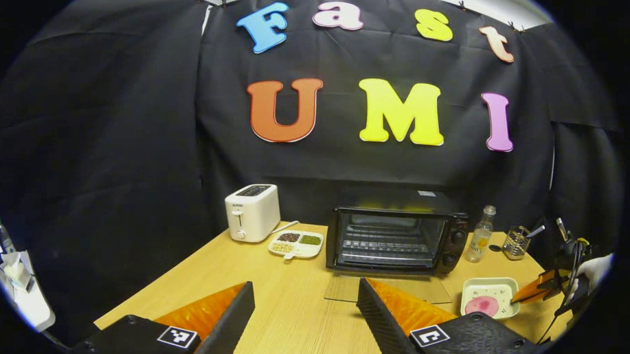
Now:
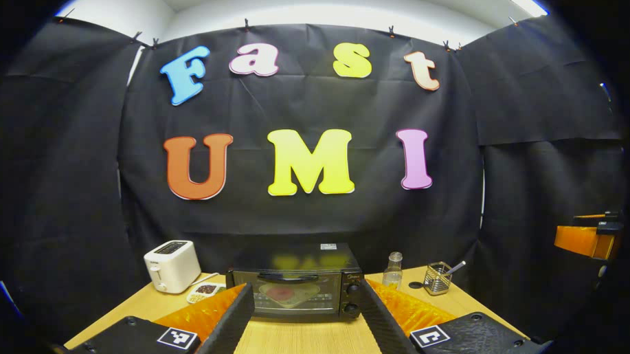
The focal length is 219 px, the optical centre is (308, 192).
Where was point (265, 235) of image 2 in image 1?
[354, 183]
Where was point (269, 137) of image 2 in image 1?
[361, 84]
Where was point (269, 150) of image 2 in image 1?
[361, 96]
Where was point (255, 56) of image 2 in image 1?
[338, 12]
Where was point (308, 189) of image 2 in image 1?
[399, 137]
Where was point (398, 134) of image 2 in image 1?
[483, 96]
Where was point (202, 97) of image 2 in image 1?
[286, 46]
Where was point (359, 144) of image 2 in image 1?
[447, 100]
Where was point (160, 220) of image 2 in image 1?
[239, 164]
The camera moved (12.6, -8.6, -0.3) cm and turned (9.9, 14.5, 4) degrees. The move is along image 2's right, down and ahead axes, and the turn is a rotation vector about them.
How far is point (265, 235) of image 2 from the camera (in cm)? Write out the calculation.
Same point in image 1: (354, 183)
Lens distortion: too large to triangulate
Estimated depth: about 78.6 cm
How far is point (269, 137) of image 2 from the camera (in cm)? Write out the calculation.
Same point in image 1: (361, 84)
Lens distortion: too large to triangulate
Estimated depth: about 79.6 cm
